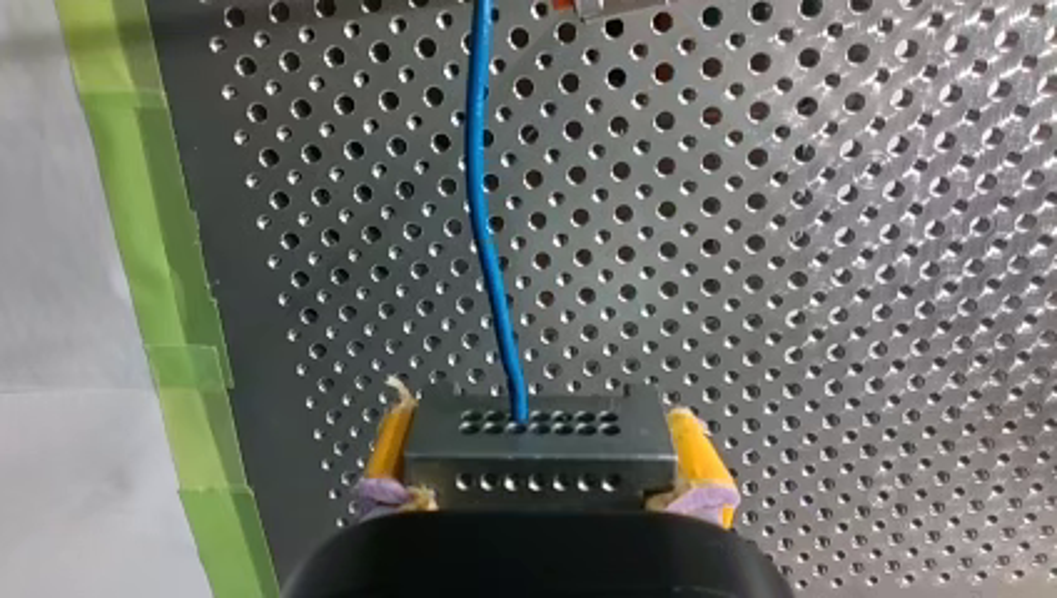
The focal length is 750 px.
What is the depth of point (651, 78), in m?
0.324
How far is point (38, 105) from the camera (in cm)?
34.7
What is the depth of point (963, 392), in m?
0.380
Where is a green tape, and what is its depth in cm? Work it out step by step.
Position in the image: (200, 374)
Opposite edges: (134, 306), (207, 287)
Span in the image = sqrt((207 - 134)**2 + (306 - 287)**2) = 75 px
Actual span ~ 4.1 cm
Distance = focal length * actual span / span in the image = 750 * 4.1 / 75 = 41.0 cm
